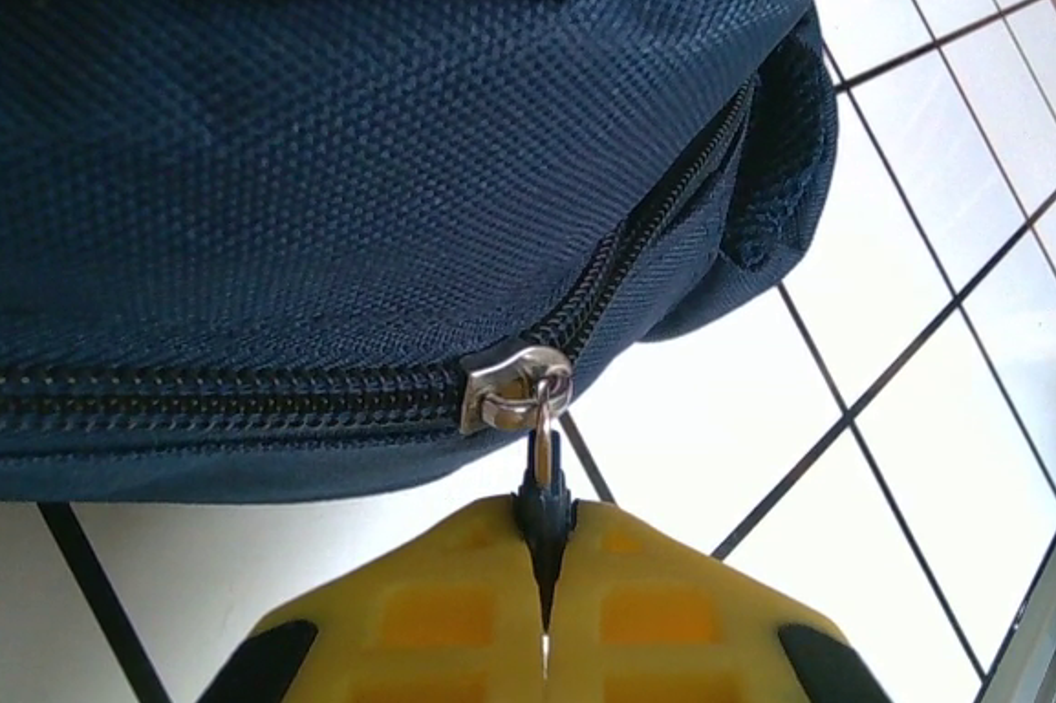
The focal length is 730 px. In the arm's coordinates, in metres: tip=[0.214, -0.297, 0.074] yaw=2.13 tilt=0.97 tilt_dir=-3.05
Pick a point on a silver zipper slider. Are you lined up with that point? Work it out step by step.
Silver zipper slider: pixel (518, 383)
Spot straight below the gripper: (360, 550)
Gap right in the picture ~ -0.012 m (measured in the arm's xy plane; from this camera angle, the point appears right of the landing spot)
Gap up in the picture ~ 0.017 m
Picture right, in the arm's axes = (cos(yaw), sin(yaw)) = (cos(2.13), sin(2.13)) = (-0.531, 0.848)
Picture up, in the arm's axes = (-sin(yaw), cos(yaw)) = (-0.848, -0.531)
Move = gap right * picture right + gap up * picture up = -0.012 * (-0.531, 0.848) + 0.017 * (-0.848, -0.531) = (-0.008, -0.019) m
Goal = tip + move = (0.214, -0.297) + (-0.008, -0.019) = (0.206, -0.316) m
Length of the move = sqrt((-0.008)**2 + (-0.019)**2) = 0.021 m
Lined up (within 0.02 m)? 0.021 >= 0.02, so no
